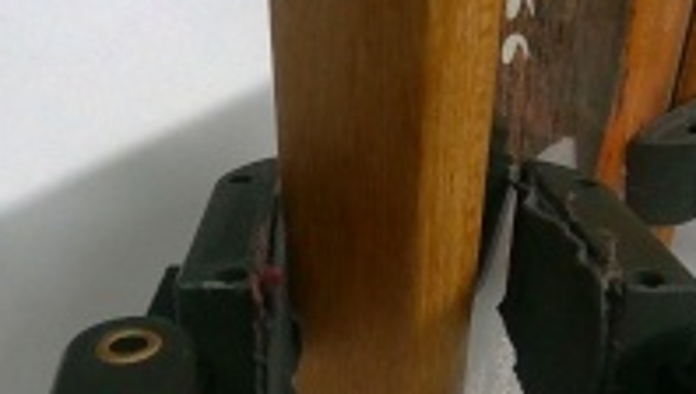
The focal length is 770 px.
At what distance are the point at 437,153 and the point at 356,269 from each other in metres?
0.018

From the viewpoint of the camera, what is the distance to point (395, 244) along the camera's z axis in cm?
8.1

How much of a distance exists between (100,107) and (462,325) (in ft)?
0.604

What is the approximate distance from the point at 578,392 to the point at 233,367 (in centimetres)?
3.5

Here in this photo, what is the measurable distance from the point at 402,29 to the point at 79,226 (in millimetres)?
164

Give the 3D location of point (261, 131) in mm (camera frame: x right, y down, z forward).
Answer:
(-29, -22, 260)

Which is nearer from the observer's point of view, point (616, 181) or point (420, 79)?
point (420, 79)

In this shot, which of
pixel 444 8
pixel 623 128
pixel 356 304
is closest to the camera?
pixel 444 8

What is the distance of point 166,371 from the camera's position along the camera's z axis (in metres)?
0.067

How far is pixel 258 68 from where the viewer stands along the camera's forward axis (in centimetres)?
28.1

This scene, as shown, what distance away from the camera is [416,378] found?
8.8 cm

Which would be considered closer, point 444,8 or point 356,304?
point 444,8

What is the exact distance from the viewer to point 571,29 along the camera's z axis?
103 mm

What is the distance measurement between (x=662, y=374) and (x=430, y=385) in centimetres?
2.6

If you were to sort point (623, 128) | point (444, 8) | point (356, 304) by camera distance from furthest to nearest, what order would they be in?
point (623, 128) > point (356, 304) > point (444, 8)

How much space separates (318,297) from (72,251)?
5.30 inches

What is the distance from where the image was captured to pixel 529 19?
0.294 ft

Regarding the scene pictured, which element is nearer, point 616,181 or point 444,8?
point 444,8

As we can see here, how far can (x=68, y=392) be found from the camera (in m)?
0.064

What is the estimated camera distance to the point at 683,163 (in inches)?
5.87

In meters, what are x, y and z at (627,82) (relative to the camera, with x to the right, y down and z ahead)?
(0.052, -0.021, 0.144)

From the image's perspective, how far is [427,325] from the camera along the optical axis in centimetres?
8.4

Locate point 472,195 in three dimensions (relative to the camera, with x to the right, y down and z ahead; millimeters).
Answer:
(13, 0, 80)
